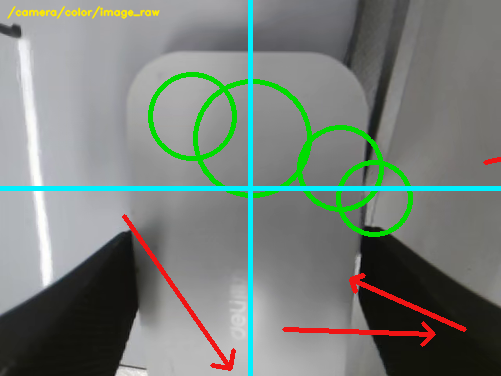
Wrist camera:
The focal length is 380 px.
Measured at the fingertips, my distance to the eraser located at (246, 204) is 0.03 m.
